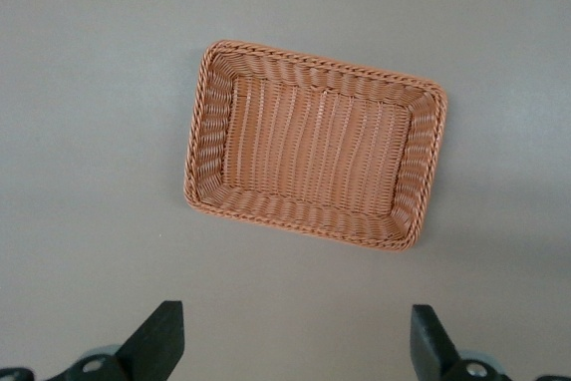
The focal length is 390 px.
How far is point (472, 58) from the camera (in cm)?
57.6
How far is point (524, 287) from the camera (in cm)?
61.4
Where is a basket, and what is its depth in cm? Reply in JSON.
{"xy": [309, 145], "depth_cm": 59.7}
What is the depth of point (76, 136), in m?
0.614
